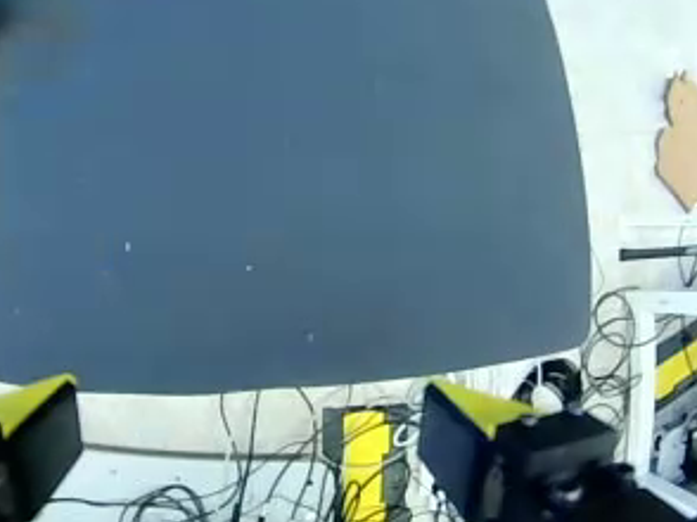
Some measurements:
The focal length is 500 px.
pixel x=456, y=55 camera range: 356 millimeters
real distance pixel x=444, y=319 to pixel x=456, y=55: 196 millimeters
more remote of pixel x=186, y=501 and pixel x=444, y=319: pixel x=186, y=501
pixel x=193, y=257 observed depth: 325 millimeters
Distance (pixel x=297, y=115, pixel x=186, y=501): 910 millimeters
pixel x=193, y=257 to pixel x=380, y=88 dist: 180 millimeters
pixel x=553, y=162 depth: 363 millimeters
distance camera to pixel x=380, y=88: 347 millimeters
